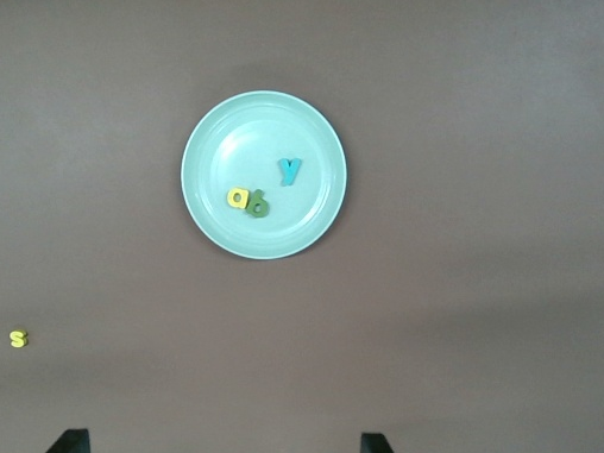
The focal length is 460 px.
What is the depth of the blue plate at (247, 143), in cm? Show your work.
Real size ≈ 19.8 cm
Edge pixels: (264, 90), (264, 258)
Apparent size = 258 - 90 = 168 px
Distance = focal length × real size / apparent size = 460 × 19.8 / 168 = 54.2 cm
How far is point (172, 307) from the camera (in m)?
0.62
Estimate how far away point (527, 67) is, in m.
0.52
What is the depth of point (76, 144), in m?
0.58
